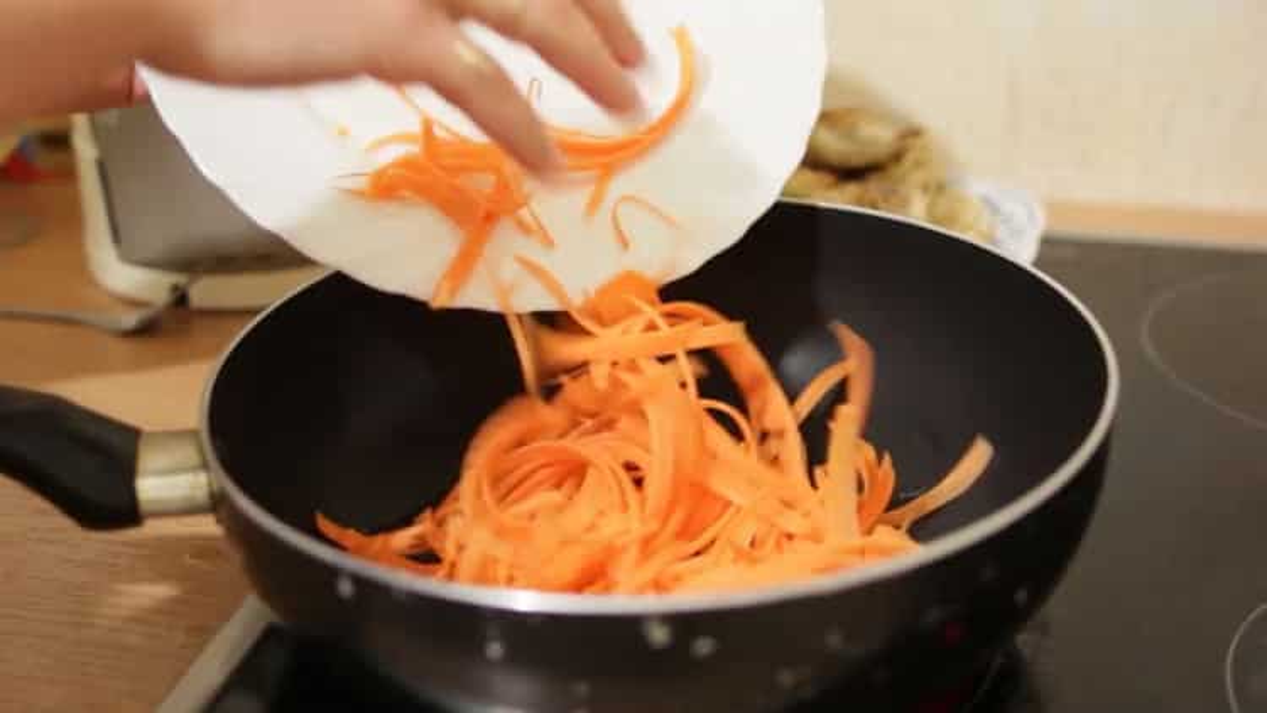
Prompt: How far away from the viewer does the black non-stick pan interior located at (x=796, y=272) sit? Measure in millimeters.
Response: Approximately 710 mm.

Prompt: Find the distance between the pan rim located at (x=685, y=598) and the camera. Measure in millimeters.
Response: Somewhere near 486 mm.

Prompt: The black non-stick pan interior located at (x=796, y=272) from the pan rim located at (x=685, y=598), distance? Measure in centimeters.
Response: roughly 24.8 cm

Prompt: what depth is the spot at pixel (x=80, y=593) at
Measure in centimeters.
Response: Maybe 65.1 cm.

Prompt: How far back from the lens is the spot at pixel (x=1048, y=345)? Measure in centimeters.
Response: Its depth is about 62.8 cm.

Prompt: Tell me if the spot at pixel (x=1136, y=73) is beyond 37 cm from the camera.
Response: Yes

